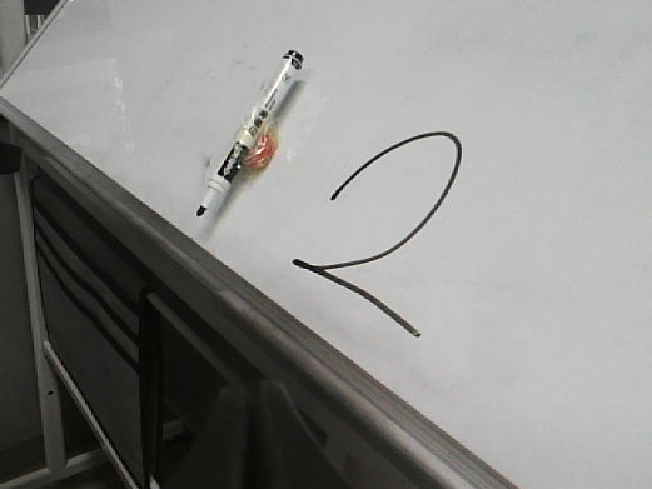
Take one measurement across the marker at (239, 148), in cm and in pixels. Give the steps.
Real size ≈ 13.4 cm
Endpoints: (199, 215), (298, 53)
Apparent size = √((298 - 199)² + (215 - 53)²) = 190 px
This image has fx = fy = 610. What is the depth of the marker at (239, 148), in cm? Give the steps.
Distance = focal length × real size / apparent size = 610 × 13.4 / 190 = 43.0 cm
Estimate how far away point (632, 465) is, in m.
0.224
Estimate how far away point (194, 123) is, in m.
0.517
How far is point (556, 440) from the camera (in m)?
0.243
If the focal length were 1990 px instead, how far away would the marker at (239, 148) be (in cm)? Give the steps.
Distance = focal length × real size / apparent size = 1990 × 13.4 / 190 = 140.3 cm
